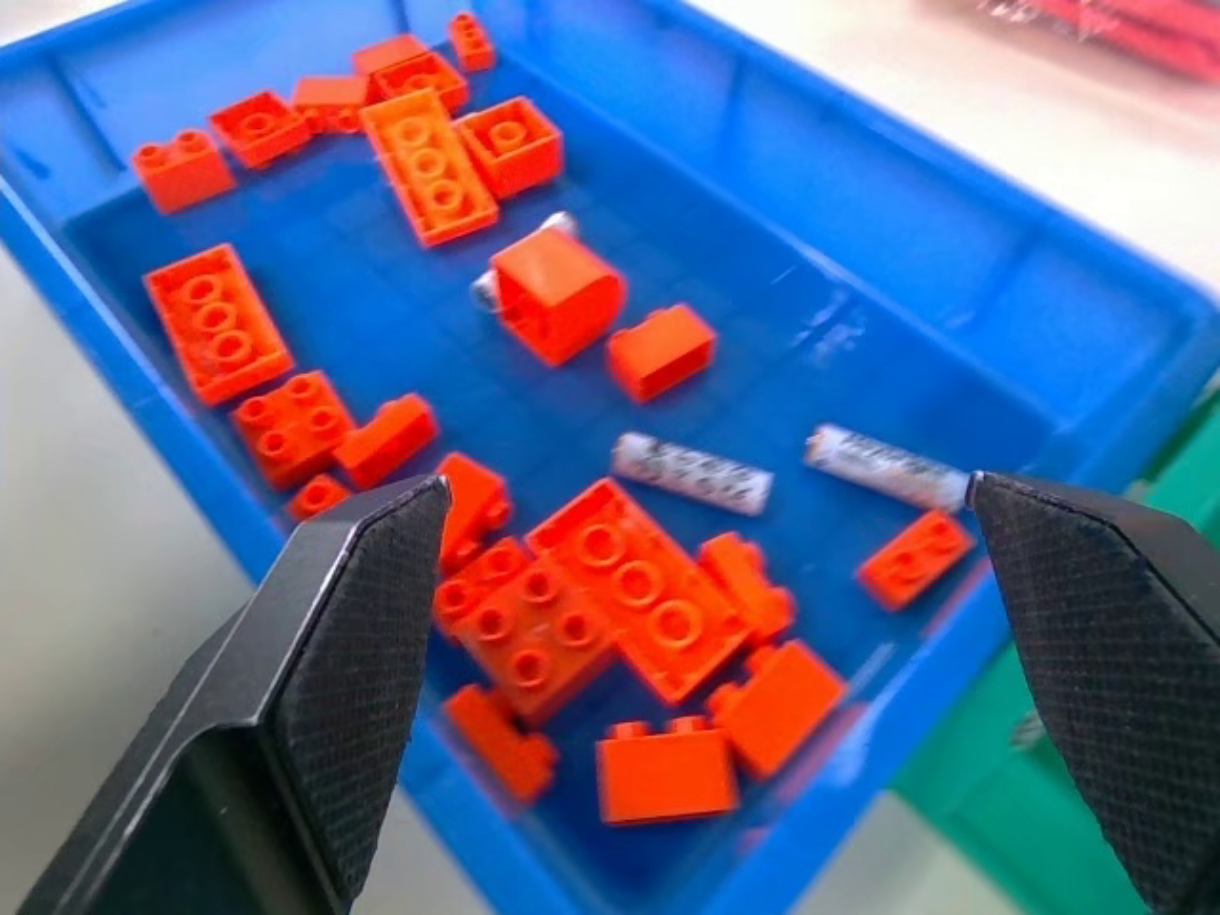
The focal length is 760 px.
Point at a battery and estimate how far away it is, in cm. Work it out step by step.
Position in the image: (696, 475)
Edges: (614, 449), (766, 496)
Size in the image = sqrt((766 - 614)**2 + (496 - 449)**2) = 159 px
Physical size ~ 4.5 cm
Depth = focal length * physical size / size in the image = 760 * 4.5 / 159 = 21.5 cm
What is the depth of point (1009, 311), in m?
0.238
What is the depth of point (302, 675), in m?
0.061
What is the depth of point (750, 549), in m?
0.201
